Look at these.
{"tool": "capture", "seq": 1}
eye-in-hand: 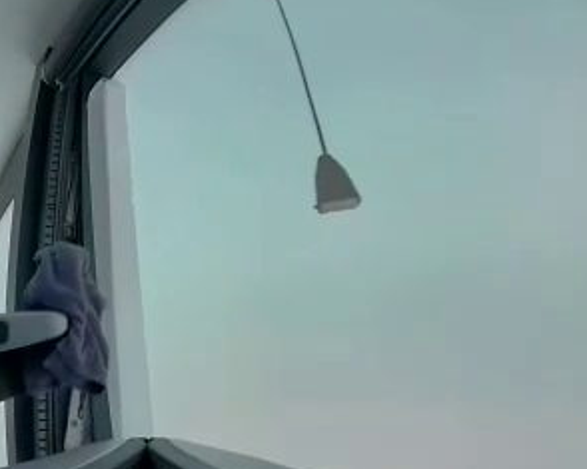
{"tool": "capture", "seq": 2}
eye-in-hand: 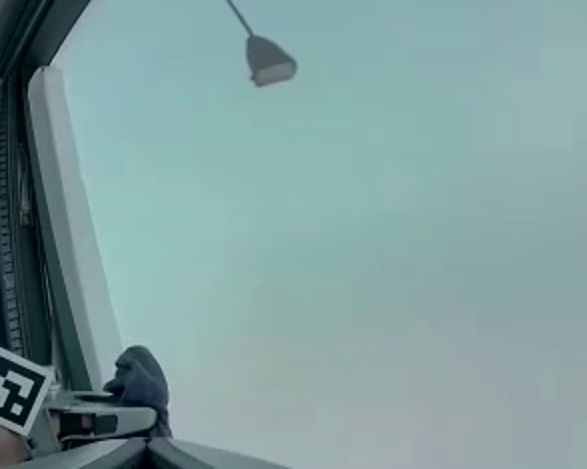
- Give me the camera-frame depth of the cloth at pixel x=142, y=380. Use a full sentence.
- Seen from the camera, the cloth at pixel x=142, y=380 lies at a depth of 261 mm.
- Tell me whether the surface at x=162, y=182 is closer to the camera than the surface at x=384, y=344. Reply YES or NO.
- NO.
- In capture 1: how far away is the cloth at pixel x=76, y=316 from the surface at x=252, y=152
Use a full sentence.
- In the real scene, the surface at x=252, y=152 and the cloth at pixel x=76, y=316 are separated by 252 mm, point to point.
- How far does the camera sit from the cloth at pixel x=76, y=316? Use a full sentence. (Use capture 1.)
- Looking through the camera, the cloth at pixel x=76, y=316 is about 193 mm away.
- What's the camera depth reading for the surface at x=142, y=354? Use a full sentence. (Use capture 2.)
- The depth of the surface at x=142, y=354 is 287 mm.
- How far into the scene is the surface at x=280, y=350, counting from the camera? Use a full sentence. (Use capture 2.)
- The camera is separated from the surface at x=280, y=350 by 271 mm.
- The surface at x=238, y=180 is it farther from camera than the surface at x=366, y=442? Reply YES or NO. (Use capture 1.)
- YES.
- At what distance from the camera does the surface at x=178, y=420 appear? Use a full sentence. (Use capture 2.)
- The camera is separated from the surface at x=178, y=420 by 305 mm.
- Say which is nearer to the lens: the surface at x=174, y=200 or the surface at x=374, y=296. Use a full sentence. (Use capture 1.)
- The surface at x=174, y=200 and the surface at x=374, y=296 differ in depth, and the closer of them is the surface at x=374, y=296.
